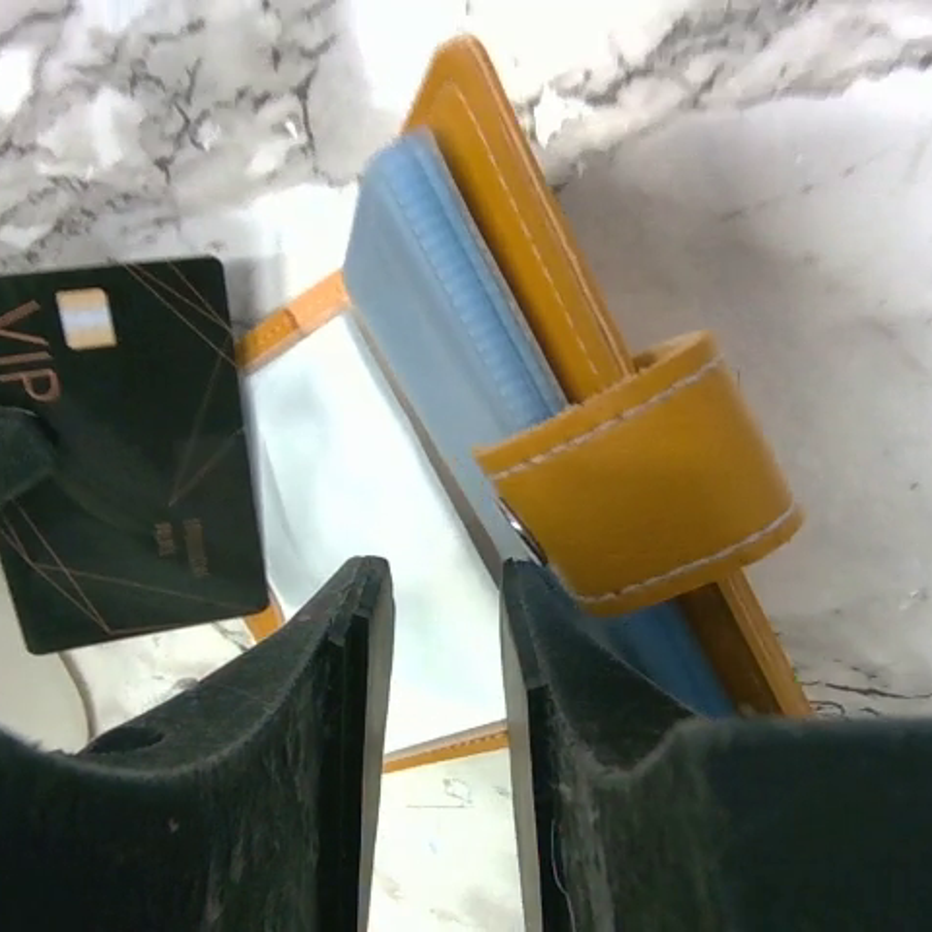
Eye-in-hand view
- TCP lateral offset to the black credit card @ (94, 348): Left 7 cm
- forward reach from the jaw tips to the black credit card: 4 cm
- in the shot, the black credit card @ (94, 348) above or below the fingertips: Above
